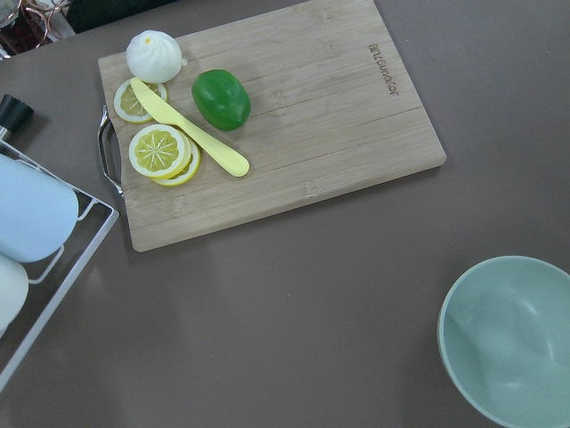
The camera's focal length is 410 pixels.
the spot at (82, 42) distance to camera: 493 mm
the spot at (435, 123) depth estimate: 446 mm
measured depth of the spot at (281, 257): 408 mm
